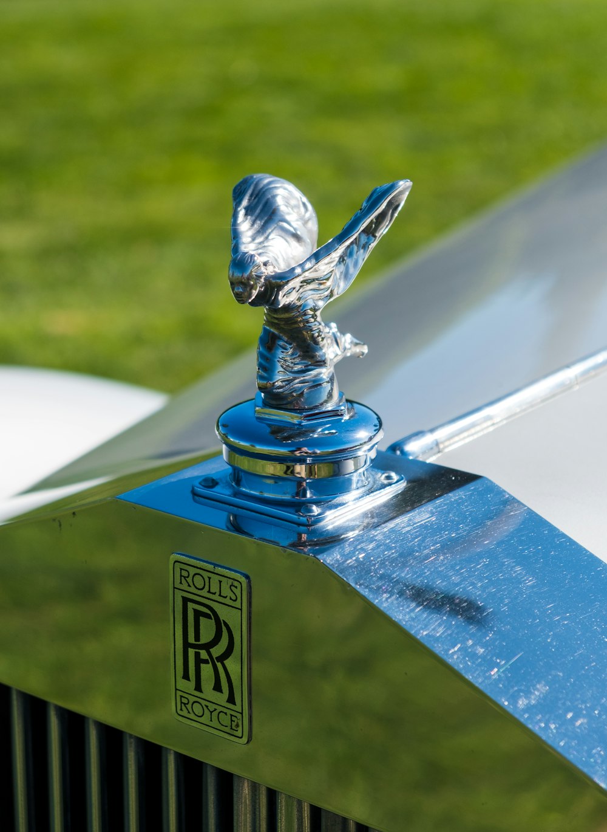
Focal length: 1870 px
Give your best guess for how wide the black and chrome emblem is.
[A] 3.3 centimetres [B] 5.3 centimetres
Answer: A
The round chrome base length?
[A] 4.2 centimetres [B] 6.7 centimetres
Answer: B
What would the black and chrome emblem measure tip to tip?
[A] 13.9 centimetres [B] 7.9 centimetres
Answer: B
